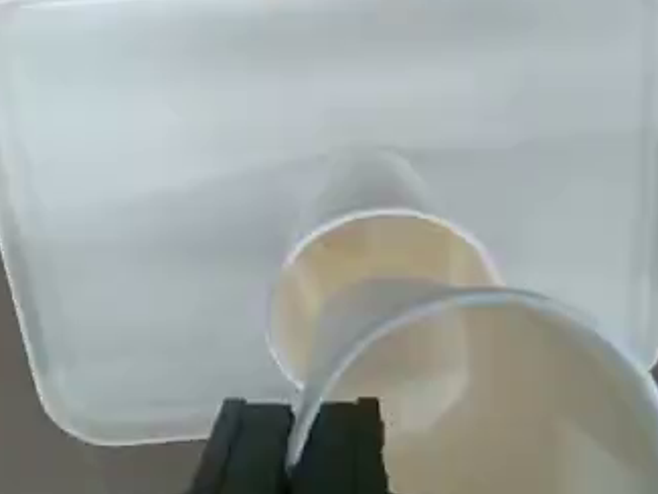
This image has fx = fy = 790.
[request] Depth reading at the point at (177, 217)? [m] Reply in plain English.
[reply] That's 0.355 metres.
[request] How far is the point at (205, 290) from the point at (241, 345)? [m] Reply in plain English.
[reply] ~0.033 metres
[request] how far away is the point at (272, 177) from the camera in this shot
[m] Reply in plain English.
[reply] 0.348 metres.
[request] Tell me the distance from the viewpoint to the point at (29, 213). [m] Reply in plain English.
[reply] It's about 0.353 metres away.
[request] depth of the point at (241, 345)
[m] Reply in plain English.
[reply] 0.382 metres or so.
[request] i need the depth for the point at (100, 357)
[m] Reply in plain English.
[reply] The camera is 0.384 metres from the point at (100, 357).
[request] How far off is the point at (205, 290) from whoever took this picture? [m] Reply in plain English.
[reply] Around 0.370 metres.
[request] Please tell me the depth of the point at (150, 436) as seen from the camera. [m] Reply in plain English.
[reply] 0.402 metres or so.
